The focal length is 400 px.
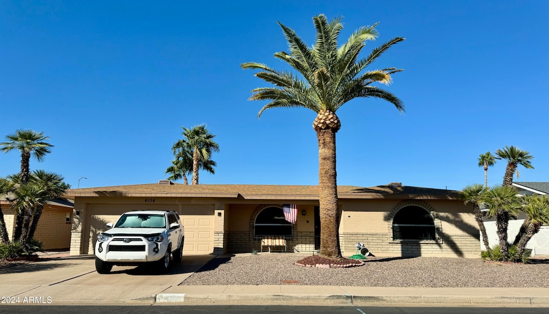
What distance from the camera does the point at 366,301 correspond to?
888 cm

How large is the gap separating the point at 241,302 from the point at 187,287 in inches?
70.6

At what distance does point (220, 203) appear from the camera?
18.1 meters

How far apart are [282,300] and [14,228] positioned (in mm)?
12681

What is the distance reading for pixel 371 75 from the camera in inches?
583

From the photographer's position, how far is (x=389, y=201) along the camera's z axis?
18422 mm

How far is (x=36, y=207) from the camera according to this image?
51.5 feet

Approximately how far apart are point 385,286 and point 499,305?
103 inches

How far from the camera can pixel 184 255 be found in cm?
1727

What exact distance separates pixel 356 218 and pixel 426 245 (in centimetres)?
344

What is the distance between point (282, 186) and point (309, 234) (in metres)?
4.04

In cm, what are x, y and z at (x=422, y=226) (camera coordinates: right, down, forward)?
(690, 326, 1845)

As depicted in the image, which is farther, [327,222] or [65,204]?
[65,204]

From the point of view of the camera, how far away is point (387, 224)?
1836 cm

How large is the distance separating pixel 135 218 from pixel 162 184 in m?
8.85

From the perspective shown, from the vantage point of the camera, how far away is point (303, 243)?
19.4 meters

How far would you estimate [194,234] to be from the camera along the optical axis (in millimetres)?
18469

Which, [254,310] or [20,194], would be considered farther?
[20,194]

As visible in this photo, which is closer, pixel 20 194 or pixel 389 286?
pixel 389 286

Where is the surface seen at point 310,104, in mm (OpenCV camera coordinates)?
(1429, -2106, 15836)

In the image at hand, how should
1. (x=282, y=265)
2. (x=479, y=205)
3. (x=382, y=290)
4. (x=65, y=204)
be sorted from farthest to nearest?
1. (x=65, y=204)
2. (x=479, y=205)
3. (x=282, y=265)
4. (x=382, y=290)

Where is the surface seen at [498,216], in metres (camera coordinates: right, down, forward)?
(8.99, 2.36, 15.84)

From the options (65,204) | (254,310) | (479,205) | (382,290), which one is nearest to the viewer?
(254,310)
